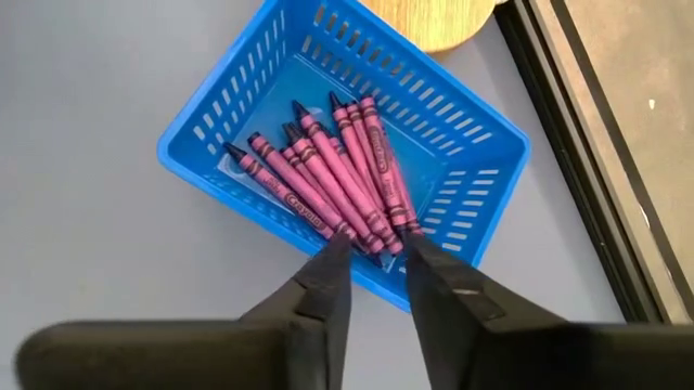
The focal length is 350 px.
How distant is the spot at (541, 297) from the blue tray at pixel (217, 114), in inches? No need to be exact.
10 inches
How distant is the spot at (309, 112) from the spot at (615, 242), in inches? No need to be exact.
10 inches
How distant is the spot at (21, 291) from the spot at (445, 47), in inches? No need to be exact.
10 inches
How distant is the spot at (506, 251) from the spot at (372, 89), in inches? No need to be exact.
6 inches
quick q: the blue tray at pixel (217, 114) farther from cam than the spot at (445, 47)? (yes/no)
no
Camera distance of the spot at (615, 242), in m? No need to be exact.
0.26 metres
